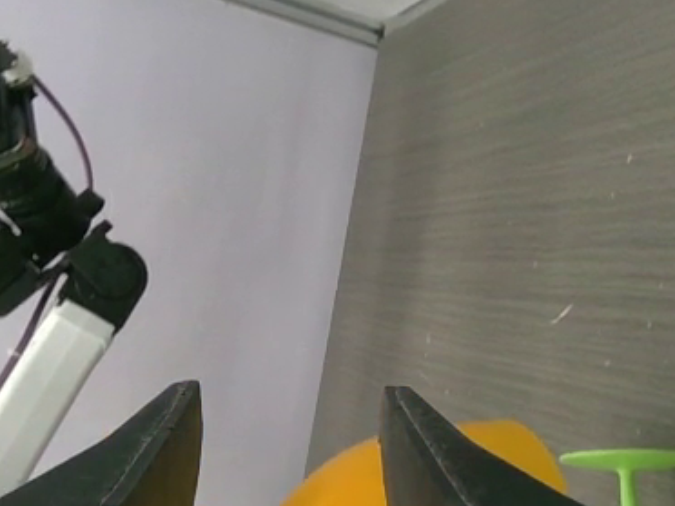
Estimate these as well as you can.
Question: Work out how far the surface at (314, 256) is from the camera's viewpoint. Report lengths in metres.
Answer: Depth: 0.992 m.

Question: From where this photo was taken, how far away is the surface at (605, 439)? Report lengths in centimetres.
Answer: 49.2 cm or so.

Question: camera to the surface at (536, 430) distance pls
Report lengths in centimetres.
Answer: Roughly 55.4 cm from the viewpoint.

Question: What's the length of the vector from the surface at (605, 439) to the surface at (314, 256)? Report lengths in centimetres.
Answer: Approximately 55.9 cm.

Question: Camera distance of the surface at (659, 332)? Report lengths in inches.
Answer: About 18.6 in.

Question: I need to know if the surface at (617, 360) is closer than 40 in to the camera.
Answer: Yes

